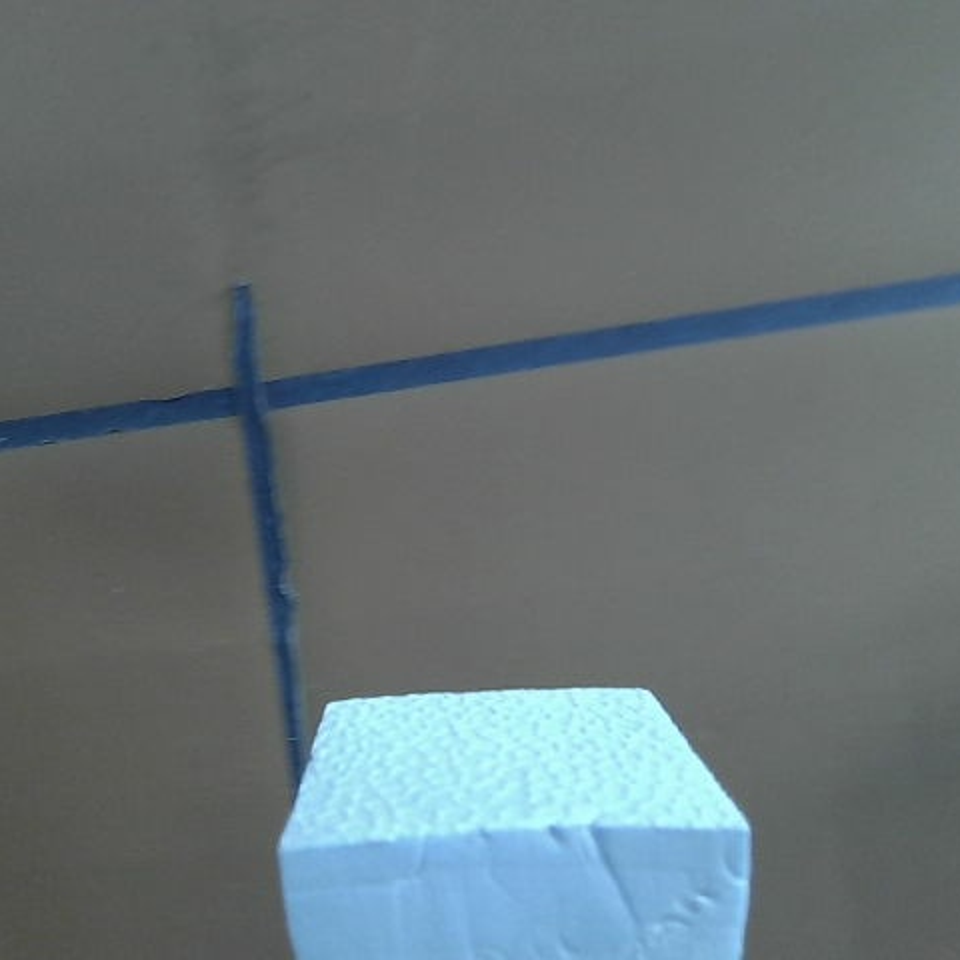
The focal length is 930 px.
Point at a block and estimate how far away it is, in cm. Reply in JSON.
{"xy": [495, 825], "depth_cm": 9.9}
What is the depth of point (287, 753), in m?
0.331
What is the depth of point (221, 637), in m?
0.328
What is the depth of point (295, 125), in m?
0.313
